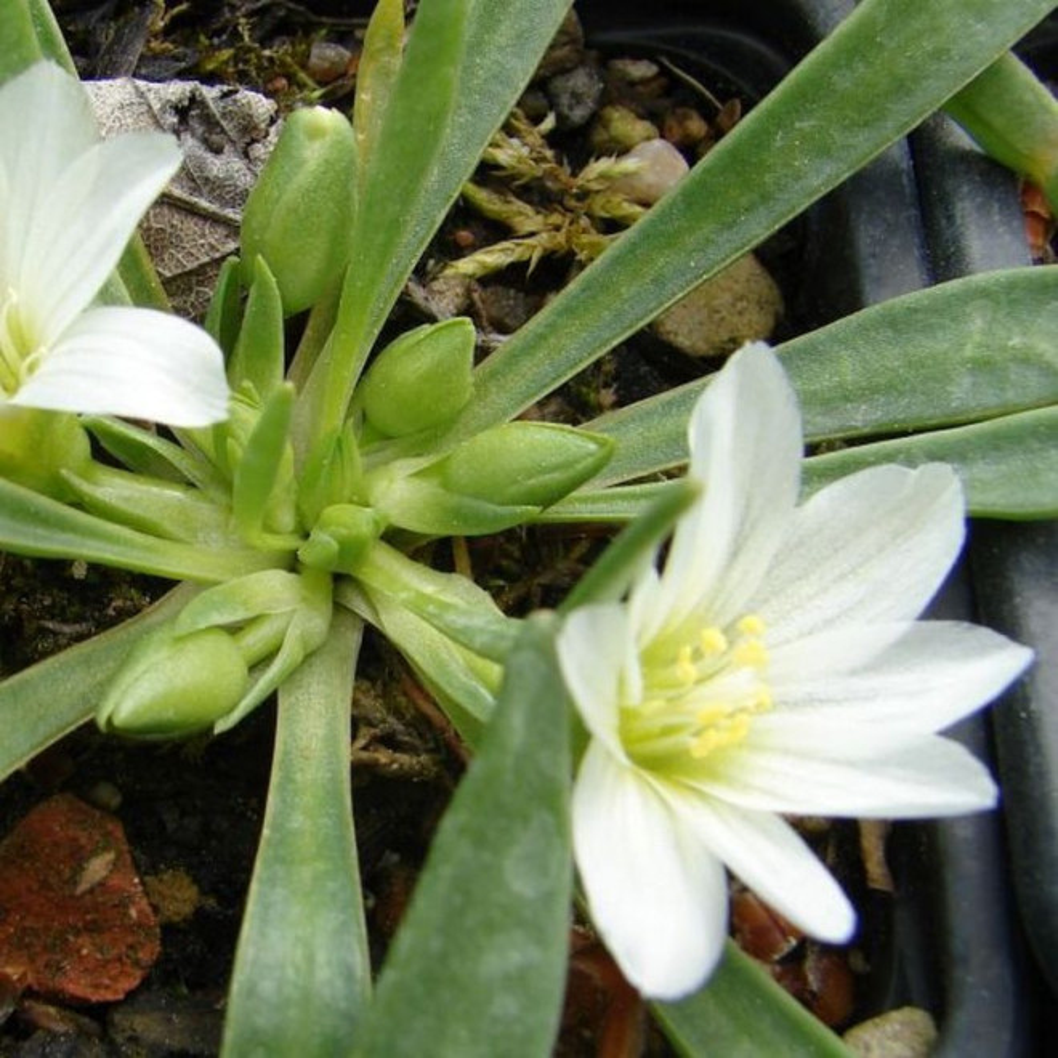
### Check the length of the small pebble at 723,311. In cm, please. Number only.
1.0

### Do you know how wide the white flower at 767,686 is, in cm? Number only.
3.3

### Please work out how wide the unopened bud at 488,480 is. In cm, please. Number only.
0.6

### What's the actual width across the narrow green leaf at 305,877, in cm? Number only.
0.7

